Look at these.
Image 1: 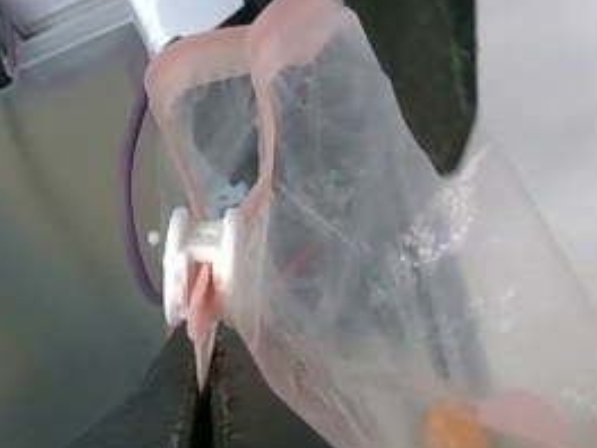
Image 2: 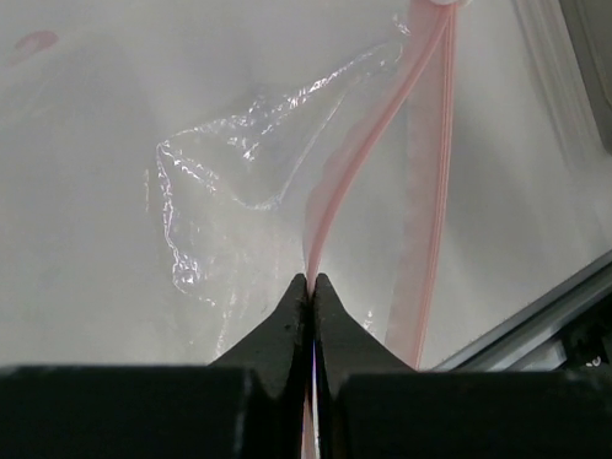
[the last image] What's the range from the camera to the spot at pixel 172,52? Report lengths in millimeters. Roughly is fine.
About 308 mm.
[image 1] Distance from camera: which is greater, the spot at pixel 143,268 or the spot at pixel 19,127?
The more distant is the spot at pixel 19,127.
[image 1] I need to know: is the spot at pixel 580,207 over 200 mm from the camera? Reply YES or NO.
YES
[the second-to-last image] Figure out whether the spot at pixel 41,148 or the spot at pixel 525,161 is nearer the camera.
That would be the spot at pixel 525,161.
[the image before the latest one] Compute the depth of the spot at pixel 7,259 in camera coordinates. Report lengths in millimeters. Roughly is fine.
I'd say 646 mm.
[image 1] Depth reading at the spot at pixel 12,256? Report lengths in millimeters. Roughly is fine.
646 mm from the camera.
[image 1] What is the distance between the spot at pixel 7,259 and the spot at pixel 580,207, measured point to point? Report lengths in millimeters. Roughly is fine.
400 mm or so.
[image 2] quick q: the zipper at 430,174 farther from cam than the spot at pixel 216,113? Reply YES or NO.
YES
